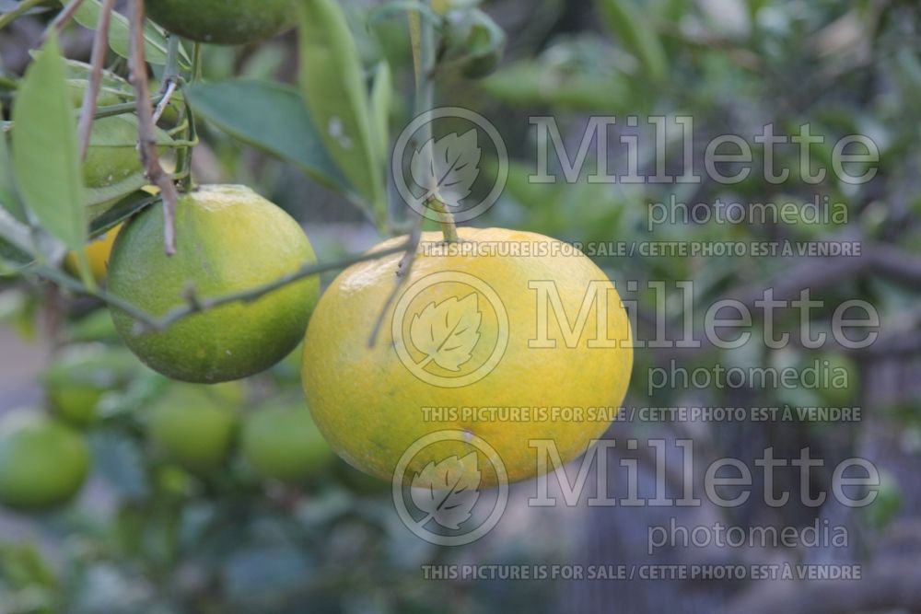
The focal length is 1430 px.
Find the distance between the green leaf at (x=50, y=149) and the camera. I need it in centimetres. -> Looks like 27.0 centimeters.
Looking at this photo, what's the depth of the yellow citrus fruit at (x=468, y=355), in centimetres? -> Looks like 32.2 centimeters.
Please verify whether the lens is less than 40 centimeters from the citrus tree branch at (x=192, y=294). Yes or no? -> yes
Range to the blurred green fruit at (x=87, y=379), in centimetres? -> Estimated at 67.0 centimeters.
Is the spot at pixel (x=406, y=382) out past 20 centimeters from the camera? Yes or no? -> yes
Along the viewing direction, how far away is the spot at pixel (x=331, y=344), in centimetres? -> Roughly 32.8 centimeters.
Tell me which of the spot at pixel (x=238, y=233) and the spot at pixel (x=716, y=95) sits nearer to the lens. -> The nearer one is the spot at pixel (x=238, y=233).
